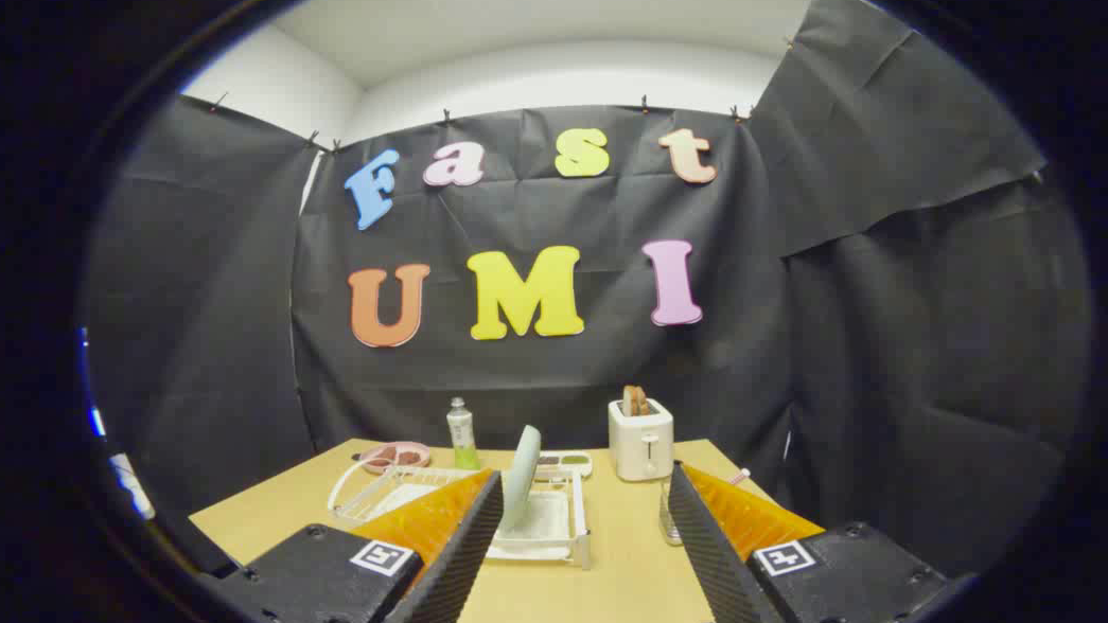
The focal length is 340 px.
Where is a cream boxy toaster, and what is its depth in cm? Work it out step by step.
Pixel: (643, 440)
Endpoints: (609, 441), (673, 438)
Apparent size = √((673 − 609)² + (441 − 438)²) = 64 px
Actual size ≈ 13.6 cm
Depth = focal length × actual size ÷ apparent size = 340 × 13.6 ÷ 64 = 72.2 cm
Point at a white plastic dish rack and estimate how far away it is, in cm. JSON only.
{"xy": [552, 528], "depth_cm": 48.7}
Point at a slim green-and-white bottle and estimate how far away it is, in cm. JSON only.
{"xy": [461, 434], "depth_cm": 75.8}
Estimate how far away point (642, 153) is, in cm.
107.8
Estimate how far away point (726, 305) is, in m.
1.072
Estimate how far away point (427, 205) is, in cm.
99.6
